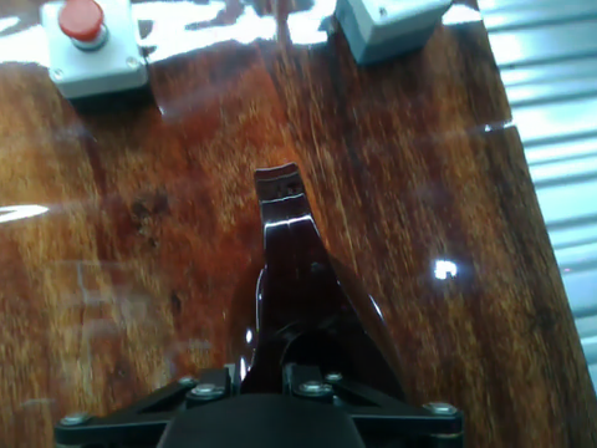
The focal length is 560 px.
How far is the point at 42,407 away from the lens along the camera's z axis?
0.448 m

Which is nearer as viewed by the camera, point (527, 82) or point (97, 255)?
point (97, 255)

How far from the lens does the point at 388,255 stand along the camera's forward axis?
1.641 feet

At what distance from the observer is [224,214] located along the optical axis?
0.492 m

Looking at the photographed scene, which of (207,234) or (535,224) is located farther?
(535,224)

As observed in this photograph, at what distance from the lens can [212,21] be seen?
0.528 meters

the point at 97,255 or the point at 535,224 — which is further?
the point at 535,224

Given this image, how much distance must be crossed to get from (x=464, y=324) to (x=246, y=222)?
0.208 m

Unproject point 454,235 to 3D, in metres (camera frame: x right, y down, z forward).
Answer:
(0.139, 0.010, 0.510)

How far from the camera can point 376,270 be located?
49.6 cm

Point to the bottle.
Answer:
(297, 299)

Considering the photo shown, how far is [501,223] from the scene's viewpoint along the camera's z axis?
1.694ft

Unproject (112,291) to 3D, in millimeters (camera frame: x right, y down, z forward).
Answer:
(-158, 57, 470)

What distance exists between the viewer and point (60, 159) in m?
0.487

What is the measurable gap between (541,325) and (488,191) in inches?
4.93

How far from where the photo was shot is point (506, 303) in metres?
0.502

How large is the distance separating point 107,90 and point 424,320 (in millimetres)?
333

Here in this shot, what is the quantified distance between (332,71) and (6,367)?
0.383 metres
